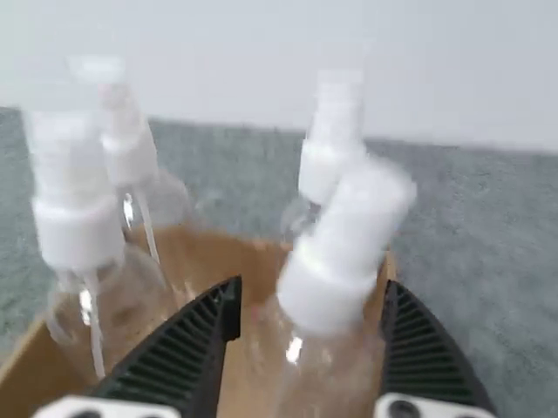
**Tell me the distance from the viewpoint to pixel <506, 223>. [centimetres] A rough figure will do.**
27 cm

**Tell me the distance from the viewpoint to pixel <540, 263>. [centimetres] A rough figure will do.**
25 cm

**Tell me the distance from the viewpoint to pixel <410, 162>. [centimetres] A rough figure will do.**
33 cm

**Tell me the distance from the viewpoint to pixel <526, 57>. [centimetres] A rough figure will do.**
32 cm

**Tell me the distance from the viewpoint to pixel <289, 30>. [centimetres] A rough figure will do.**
33 cm

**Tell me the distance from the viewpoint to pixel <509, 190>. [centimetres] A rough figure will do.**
30 cm

